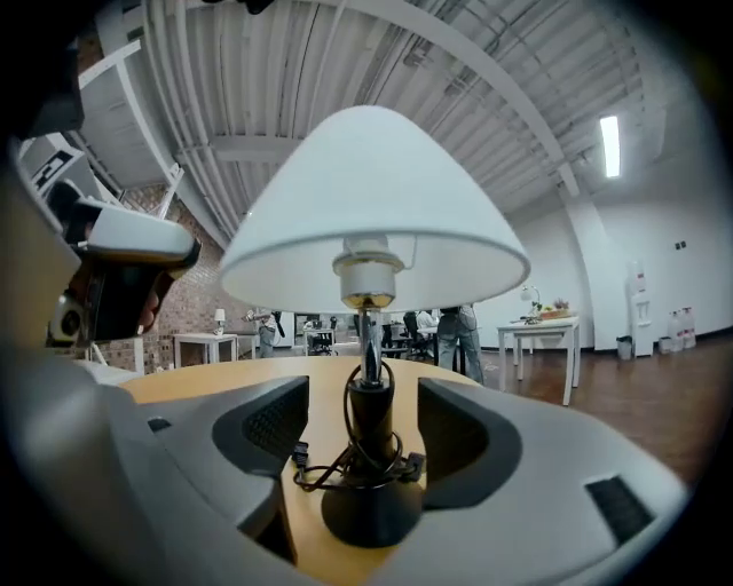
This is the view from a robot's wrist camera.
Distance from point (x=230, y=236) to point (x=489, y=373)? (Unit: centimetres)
492.3 centimetres

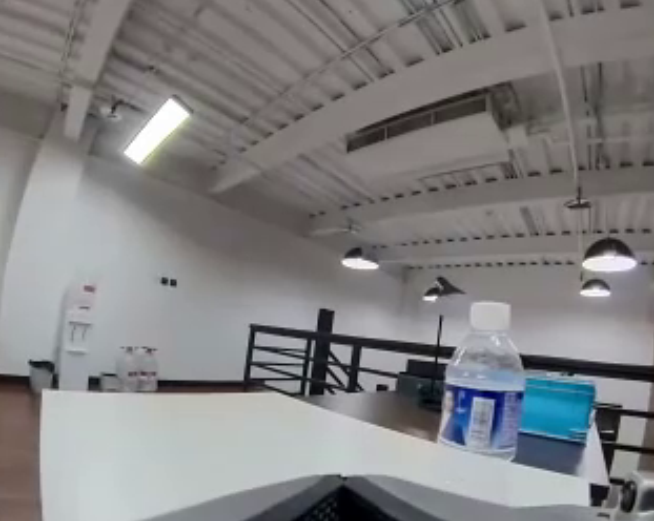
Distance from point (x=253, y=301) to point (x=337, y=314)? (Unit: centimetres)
163.1 centimetres

